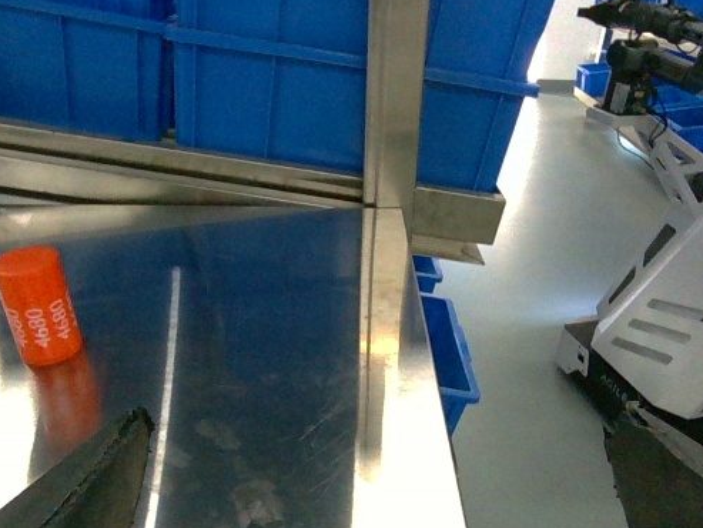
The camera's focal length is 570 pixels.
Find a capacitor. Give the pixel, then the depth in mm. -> (39, 306), 411 millimetres
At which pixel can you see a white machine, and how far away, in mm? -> (700, 313), 1267 millimetres
